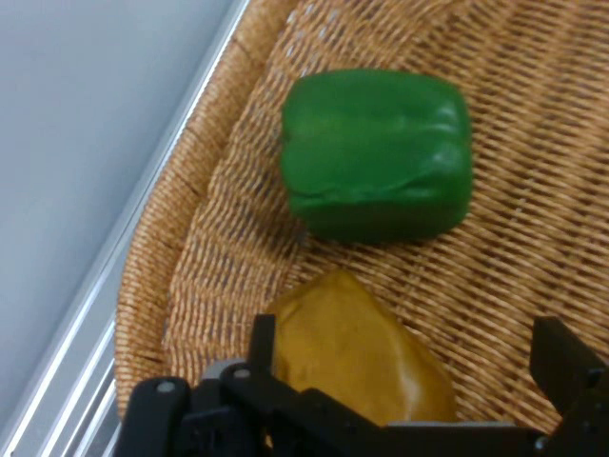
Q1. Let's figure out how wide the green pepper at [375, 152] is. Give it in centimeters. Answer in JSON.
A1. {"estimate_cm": 7.8}

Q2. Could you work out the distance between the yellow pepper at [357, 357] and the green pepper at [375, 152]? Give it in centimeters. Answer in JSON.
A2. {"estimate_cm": 8.1}

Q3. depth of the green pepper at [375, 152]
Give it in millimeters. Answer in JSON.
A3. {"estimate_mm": 229}

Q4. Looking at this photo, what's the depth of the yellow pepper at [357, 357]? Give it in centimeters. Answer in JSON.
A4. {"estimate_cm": 22.3}

